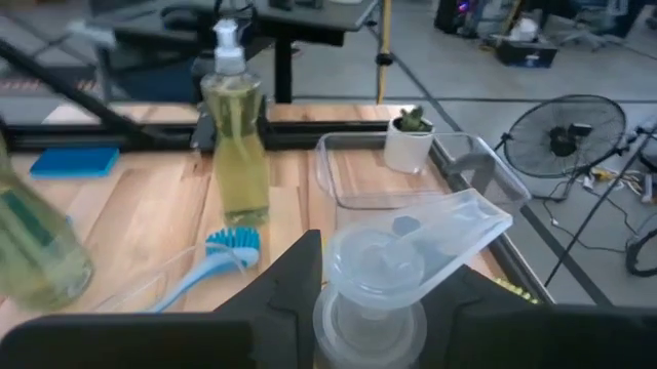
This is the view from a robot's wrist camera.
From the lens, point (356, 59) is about 11.7ft away.
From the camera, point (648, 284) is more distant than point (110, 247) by 3.5ft.
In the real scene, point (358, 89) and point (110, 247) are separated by 9.2ft, point to point.
